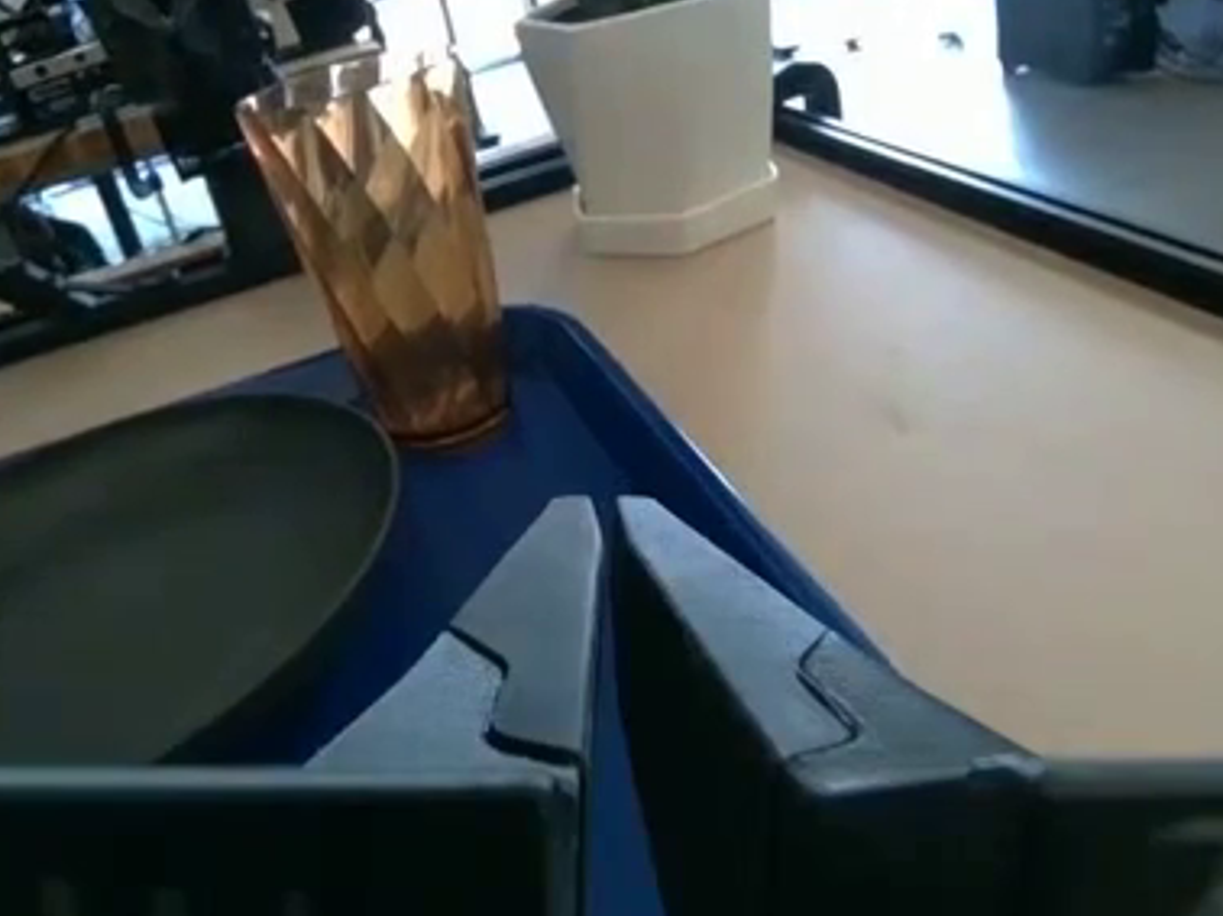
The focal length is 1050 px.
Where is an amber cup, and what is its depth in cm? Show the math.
Position in the image: (357, 127)
Endpoints: (349, 62), (401, 441)
Size in pixels = √((401 - 349)² + (441 - 62)²) = 383 px
True size ≈ 16.5 cm
Depth = focal length × true size / size in pixels = 1050 × 16.5 / 383 = 45.2 cm
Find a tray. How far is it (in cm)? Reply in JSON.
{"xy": [587, 445], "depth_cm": 44.8}
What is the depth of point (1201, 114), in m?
3.186
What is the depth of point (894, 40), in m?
4.614
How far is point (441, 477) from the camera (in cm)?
44.9
